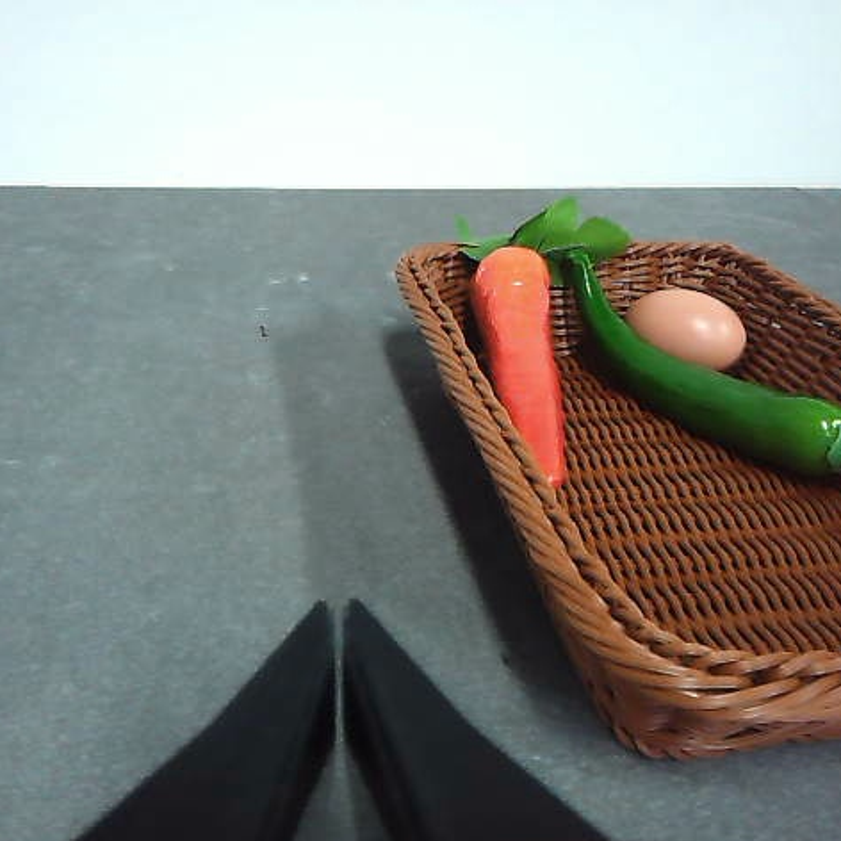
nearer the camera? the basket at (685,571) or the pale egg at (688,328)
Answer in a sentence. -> The basket is nearer the lens.
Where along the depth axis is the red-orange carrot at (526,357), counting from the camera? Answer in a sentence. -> The red-orange carrot at (526,357) sits about 14.2 inches away.
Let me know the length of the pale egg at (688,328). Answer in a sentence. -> It's 2.2 inches long.
